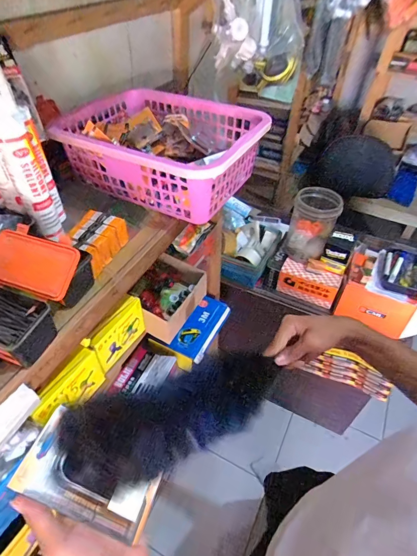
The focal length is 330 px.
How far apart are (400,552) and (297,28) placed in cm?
109.0

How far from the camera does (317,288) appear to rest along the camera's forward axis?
105.3cm

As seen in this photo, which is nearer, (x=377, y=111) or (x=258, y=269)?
(x=258, y=269)

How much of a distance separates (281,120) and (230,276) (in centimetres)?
88.9

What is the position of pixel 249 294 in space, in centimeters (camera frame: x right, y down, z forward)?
(14.4, 5.8, 115.6)

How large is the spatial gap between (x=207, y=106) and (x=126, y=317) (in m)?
0.507

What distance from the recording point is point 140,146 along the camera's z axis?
0.723m

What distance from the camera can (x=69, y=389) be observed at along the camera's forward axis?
0.618 meters

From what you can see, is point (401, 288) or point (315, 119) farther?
point (315, 119)

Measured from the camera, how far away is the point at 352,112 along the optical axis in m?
2.497

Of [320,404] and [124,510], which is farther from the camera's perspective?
[320,404]

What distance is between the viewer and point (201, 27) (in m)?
1.110

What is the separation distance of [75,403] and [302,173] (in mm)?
1863

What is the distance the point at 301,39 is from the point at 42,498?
3.940ft

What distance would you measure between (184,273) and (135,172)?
0.339 meters

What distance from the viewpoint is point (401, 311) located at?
0.967 m

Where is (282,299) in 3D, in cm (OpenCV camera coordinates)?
(25.0, 7.2, 113.0)

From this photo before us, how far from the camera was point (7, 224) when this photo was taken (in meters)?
0.578

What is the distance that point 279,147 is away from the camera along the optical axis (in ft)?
5.535

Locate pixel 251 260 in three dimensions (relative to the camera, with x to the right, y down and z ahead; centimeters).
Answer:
(14.0, -5.7, 107.1)

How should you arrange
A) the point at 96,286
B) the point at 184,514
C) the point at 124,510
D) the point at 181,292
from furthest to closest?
the point at 184,514 > the point at 181,292 > the point at 96,286 > the point at 124,510

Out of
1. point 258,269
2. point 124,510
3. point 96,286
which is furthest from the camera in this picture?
point 258,269

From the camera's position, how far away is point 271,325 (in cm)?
119.2
